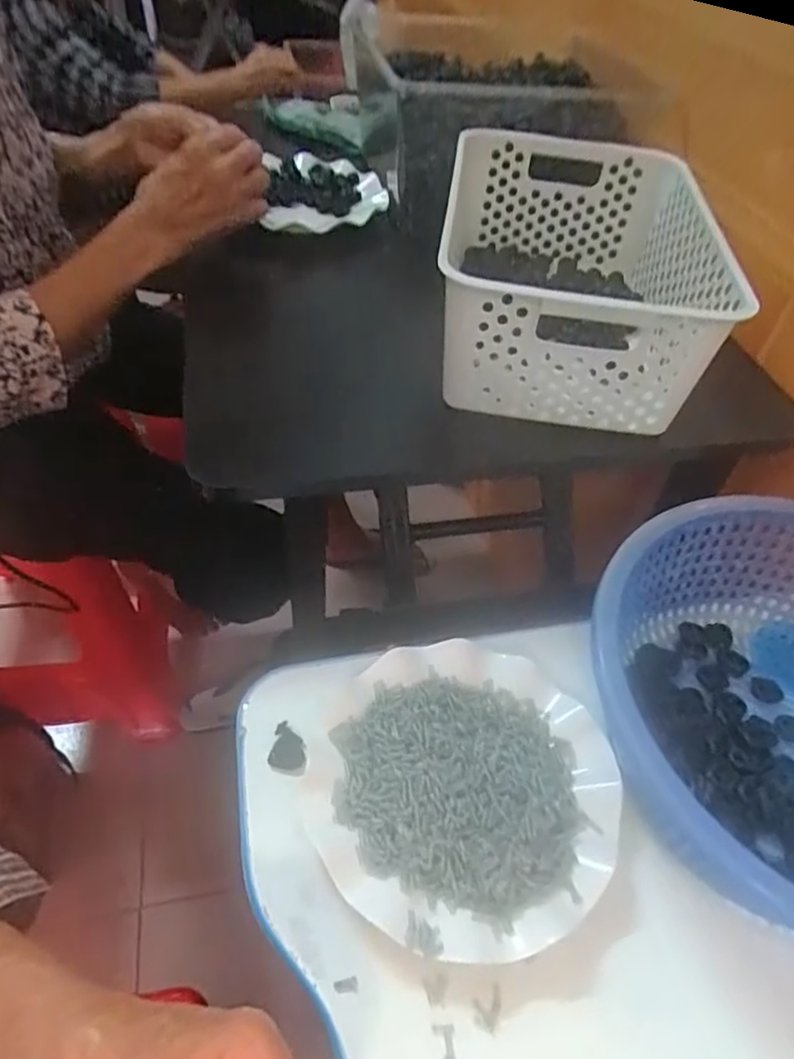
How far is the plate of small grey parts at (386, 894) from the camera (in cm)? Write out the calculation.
Opposite edges: (460, 638), (462, 965)
True span ≈ 19.7 cm
Apparent span = √((462 − 460)² + (965 − 638)²) = 327 px
Focal length ≈ 640 px
Depth = focal length × true span ÷ apparent span = 640 × 19.7 ÷ 327 = 38.6 cm
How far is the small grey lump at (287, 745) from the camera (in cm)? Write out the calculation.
Opposite edges: (286, 722), (286, 775)
True span ≈ 3.4 cm
Apparent span = 775 − 722 = 53 px
Depth = focal length × true span ÷ apparent span = 640 × 3.4 ÷ 53 = 41.1 cm
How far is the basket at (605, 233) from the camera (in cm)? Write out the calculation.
Opposite edges: (443, 305), (759, 305)
True span ≈ 27.4 cm
Apparent span = 759 − 443 = 316 px
Depth = focal length × true span ÷ apparent span = 640 × 27.4 ÷ 316 = 55.5 cm
